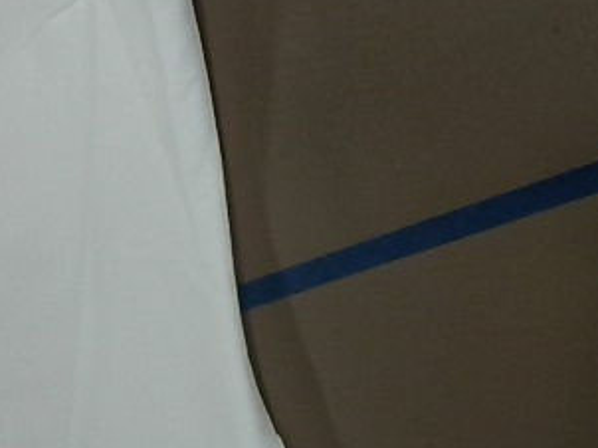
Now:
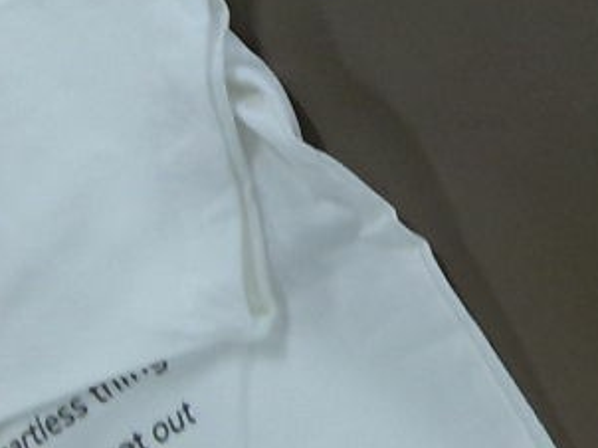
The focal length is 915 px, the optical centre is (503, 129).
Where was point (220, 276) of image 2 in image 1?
out of view
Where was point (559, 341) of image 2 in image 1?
out of view
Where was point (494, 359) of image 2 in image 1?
out of view
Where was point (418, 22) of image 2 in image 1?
out of view
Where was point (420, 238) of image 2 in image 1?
out of view
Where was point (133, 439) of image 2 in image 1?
out of view
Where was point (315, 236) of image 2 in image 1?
out of view
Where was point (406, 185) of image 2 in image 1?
out of view
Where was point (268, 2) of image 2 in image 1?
out of view
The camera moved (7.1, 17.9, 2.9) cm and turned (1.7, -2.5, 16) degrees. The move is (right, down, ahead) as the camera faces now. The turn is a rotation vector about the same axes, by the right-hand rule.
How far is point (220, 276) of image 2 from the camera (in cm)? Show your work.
Match in image 1: out of view, so can't triangulate
Depth by eye ≈ 29.4 cm
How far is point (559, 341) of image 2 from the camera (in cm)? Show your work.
Match in image 1: out of view, so can't triangulate
Depth by eye ≈ 26.2 cm
